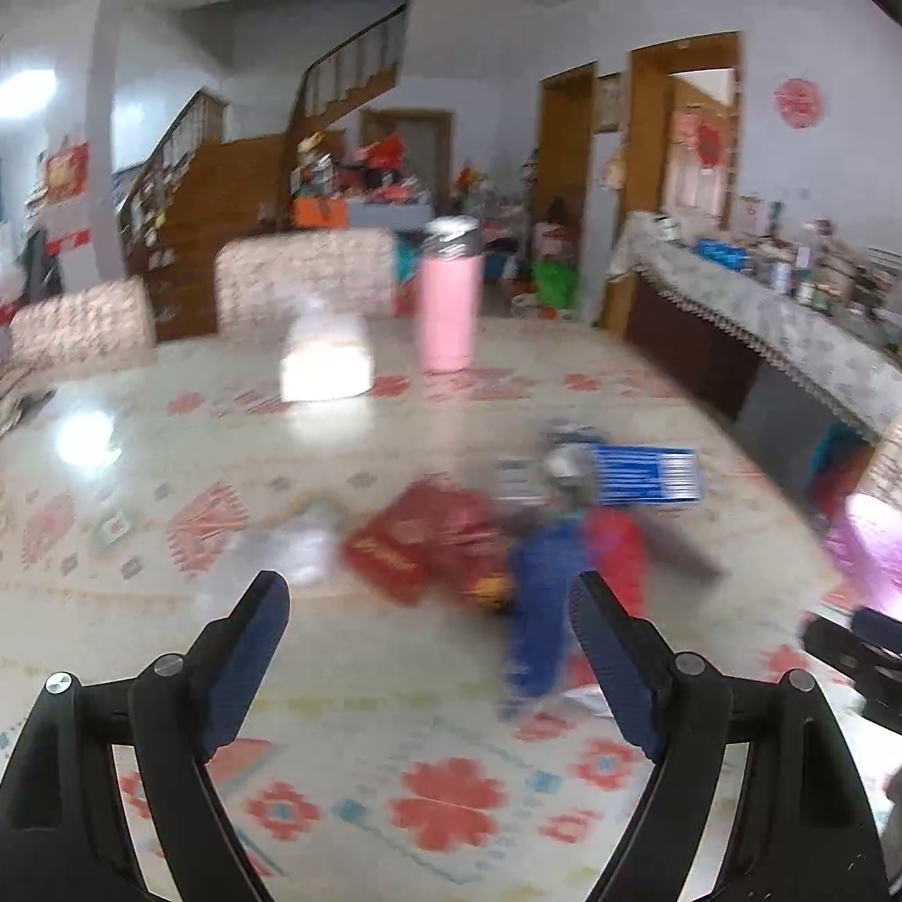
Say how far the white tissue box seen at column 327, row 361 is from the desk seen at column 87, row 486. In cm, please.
About 29.3 centimeters.
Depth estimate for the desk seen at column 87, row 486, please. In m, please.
About 0.328 meters.
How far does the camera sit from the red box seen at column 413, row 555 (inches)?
About 10.4 inches.
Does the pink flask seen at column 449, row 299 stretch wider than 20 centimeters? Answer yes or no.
No.
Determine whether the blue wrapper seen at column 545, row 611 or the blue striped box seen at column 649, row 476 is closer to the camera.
The blue wrapper.
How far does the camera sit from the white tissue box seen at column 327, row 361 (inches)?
About 17.2 inches.
